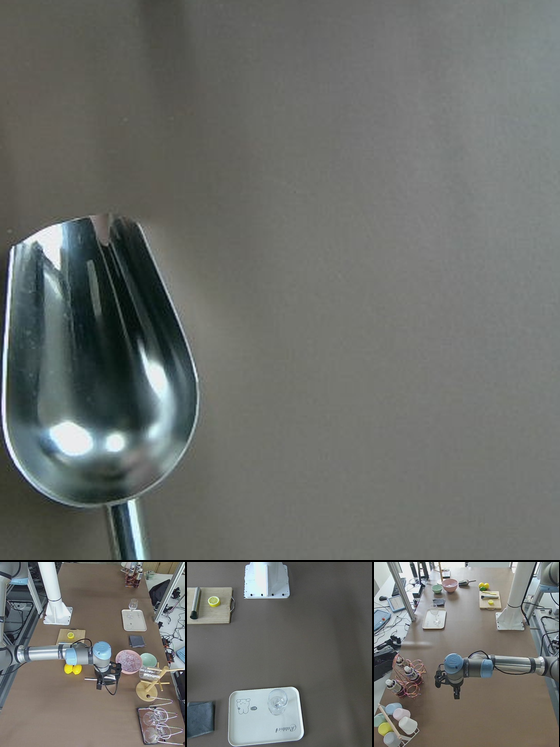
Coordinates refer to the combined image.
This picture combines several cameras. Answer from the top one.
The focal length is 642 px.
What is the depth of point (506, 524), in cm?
35.0
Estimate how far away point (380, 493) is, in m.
0.351
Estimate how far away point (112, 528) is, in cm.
31.3
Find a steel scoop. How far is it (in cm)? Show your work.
Pixel: (96, 373)
Edge pixels: (2, 399), (199, 399)
Size in the image = 199 - 2 = 197 px
True size ≈ 9.9 cm
Distance from the camera = focal length × true size / size in the image = 642 × 9.9 / 197 = 32.3 cm
